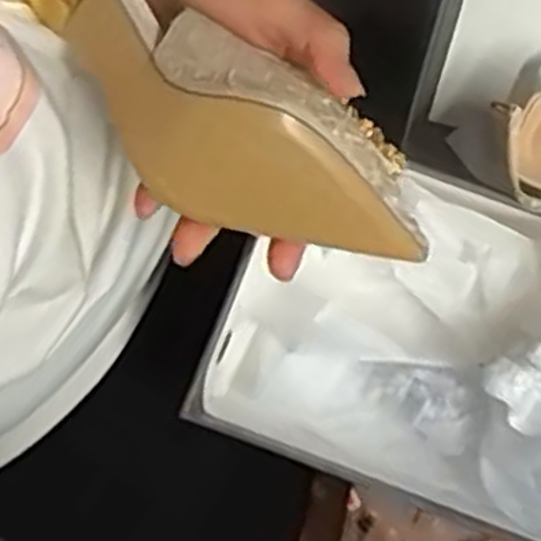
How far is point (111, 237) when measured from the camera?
1.471ft

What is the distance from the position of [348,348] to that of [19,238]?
0.561 ft

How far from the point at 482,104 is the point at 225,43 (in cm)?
19.9

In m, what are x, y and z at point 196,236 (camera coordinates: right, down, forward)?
(-0.031, -0.016, 0.401)

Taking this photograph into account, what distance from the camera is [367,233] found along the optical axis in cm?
38.8

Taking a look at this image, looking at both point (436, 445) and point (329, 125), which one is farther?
point (436, 445)

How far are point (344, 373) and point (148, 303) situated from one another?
0.398 feet

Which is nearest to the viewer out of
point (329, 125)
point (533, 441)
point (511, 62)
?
point (329, 125)

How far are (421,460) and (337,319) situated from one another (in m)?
0.095

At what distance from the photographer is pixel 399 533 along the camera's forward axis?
525mm

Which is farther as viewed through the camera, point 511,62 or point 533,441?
point 511,62

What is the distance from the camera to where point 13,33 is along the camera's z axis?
14.88 inches

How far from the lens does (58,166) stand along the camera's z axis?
404 mm

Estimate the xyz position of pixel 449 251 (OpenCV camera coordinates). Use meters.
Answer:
(0.093, -0.010, 0.467)

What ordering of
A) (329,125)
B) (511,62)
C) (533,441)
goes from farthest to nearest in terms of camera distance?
(511,62)
(533,441)
(329,125)

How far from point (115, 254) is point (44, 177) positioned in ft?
0.211

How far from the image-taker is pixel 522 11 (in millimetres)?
468

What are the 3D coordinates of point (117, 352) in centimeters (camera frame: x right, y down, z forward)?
(-8.6, 4.5, 54.2)

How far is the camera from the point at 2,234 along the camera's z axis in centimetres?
38.9

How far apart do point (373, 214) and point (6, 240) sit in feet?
0.499

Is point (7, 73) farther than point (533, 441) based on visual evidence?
No

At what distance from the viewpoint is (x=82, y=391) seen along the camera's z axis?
0.534 m

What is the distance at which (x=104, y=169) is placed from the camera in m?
0.444
